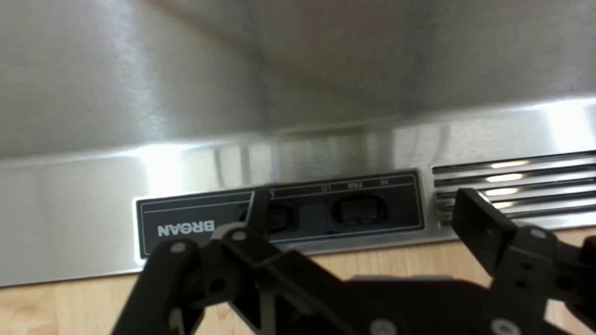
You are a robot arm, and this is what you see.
Which would the camera see as farther away: the black control panel at x=310, y=218 or the spot at x=500, y=254? Format: JSON
Answer: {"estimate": "black control panel at x=310, y=218"}
Which would the camera see as farther away: the spot at x=321, y=262 or the spot at x=554, y=56? Format: JSON
Answer: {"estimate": "spot at x=321, y=262"}
Which would the camera see as farther away: the spot at x=202, y=82 or the spot at x=74, y=285? Format: JSON
Answer: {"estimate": "spot at x=74, y=285"}
Which would the camera see as farther away: the rocker switch labelled FAN at x=359, y=209 or the spot at x=51, y=86? Format: JSON
Answer: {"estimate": "rocker switch labelled FAN at x=359, y=209"}
Guess how far the spot at x=428, y=82 is from the lens. (in cm) Format: JSON
Answer: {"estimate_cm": 14.7}
Q: distance between the rocker switch labelled FAN at x=359, y=209 and the spot at x=321, y=262? (in cm) Format: JSON
Answer: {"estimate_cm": 3.3}
